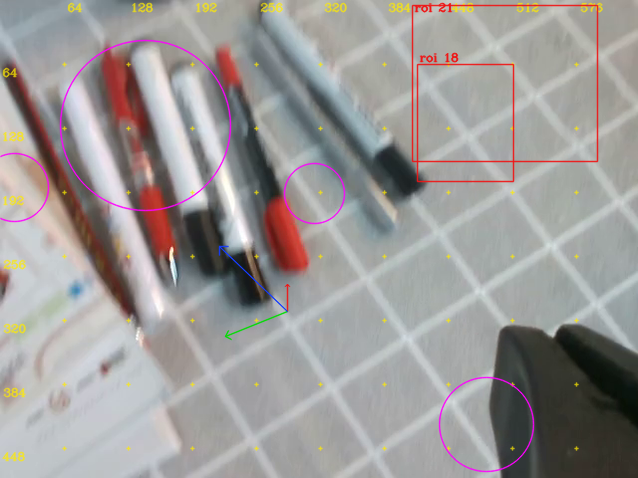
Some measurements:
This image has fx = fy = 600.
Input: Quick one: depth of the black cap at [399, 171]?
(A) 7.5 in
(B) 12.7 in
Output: B
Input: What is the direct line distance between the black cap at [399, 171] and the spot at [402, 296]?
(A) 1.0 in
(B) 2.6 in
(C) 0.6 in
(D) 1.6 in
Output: B
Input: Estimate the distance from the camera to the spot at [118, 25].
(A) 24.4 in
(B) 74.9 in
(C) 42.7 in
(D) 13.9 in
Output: D
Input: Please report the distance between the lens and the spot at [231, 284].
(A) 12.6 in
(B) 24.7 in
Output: A
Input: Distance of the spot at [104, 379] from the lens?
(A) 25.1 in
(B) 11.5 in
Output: B
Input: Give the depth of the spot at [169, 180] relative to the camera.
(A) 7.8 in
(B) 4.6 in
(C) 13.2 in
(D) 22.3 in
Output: C
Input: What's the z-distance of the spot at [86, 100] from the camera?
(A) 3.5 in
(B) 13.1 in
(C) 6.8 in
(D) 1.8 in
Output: B
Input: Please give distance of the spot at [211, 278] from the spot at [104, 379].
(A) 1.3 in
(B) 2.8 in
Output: B
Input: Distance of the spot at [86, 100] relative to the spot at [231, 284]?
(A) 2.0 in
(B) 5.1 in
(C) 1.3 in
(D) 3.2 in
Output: B
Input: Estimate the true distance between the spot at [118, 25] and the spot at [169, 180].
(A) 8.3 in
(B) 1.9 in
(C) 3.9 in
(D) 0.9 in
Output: C
